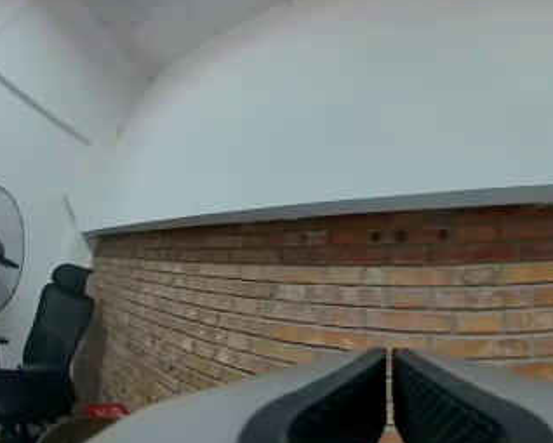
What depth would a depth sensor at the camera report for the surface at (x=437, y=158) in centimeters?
52.6cm
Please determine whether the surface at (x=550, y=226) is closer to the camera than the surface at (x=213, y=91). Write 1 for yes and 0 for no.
1
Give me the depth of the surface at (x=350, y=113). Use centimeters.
76.2cm
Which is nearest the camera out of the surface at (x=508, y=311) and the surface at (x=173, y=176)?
The surface at (x=508, y=311)
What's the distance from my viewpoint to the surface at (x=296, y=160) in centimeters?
81.9cm
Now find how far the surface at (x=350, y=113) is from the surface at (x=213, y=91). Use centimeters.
103.0cm
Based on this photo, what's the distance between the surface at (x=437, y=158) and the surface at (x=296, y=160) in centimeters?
43.0cm
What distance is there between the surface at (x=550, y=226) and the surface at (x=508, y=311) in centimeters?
24.6cm
